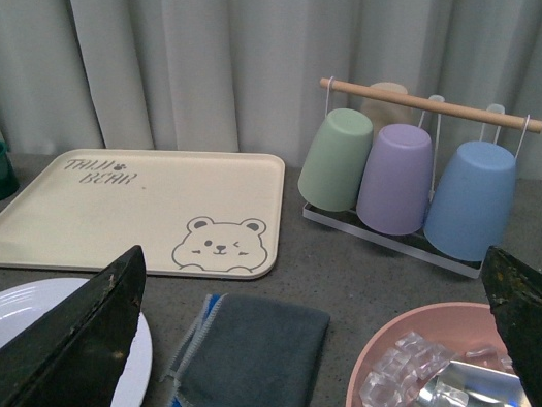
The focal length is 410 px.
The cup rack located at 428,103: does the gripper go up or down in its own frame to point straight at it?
down
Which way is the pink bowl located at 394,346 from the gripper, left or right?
right
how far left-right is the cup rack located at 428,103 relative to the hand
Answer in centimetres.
right: 17.4
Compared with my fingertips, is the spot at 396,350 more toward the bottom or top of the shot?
bottom
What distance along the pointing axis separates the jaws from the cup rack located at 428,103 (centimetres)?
37.5
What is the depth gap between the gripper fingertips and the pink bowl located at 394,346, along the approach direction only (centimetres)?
11.9
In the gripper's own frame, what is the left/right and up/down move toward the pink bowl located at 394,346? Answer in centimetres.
right: 8.3; down: 19.8
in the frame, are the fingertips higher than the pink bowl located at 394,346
yes
